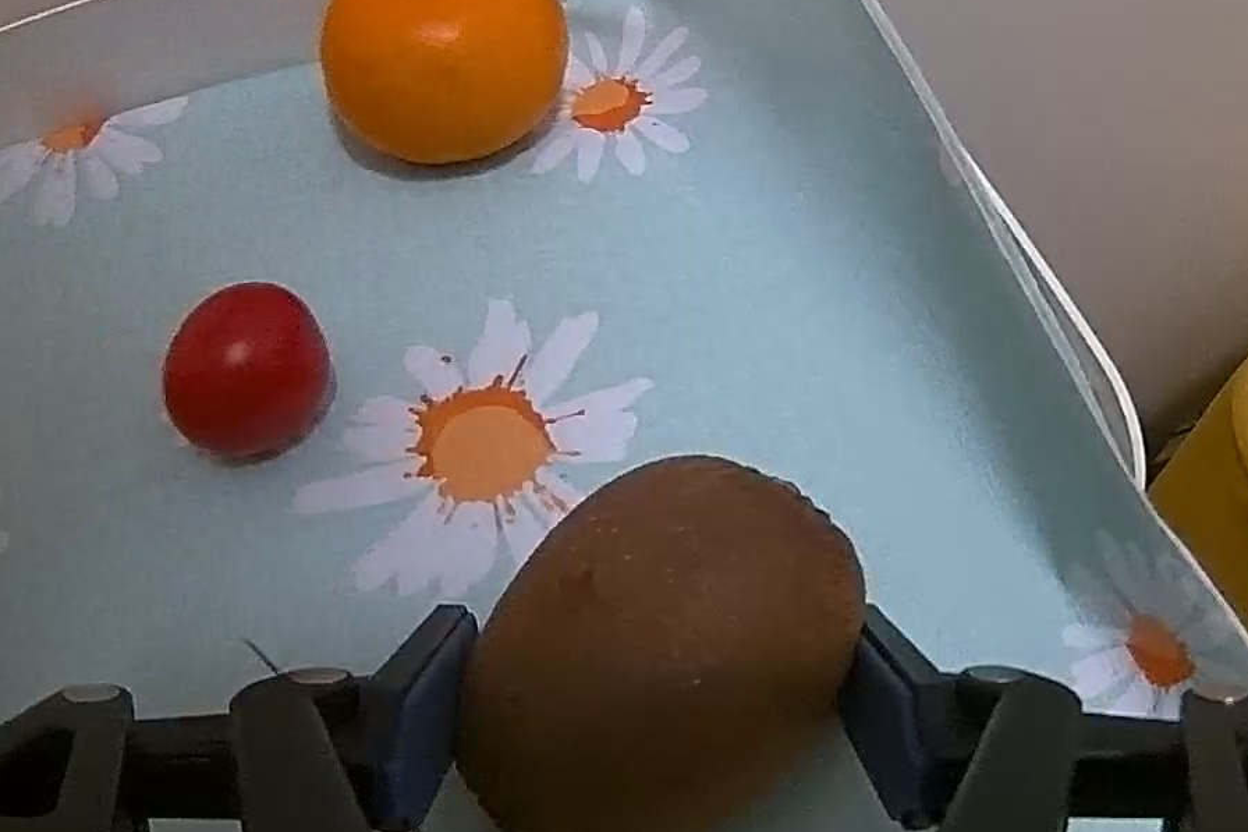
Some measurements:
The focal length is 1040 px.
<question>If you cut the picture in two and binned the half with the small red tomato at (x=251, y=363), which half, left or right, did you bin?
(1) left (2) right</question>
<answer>1</answer>
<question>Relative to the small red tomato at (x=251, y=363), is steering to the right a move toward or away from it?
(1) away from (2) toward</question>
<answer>1</answer>
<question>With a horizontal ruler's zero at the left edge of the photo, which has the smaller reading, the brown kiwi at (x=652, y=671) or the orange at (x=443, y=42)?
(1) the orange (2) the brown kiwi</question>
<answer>1</answer>
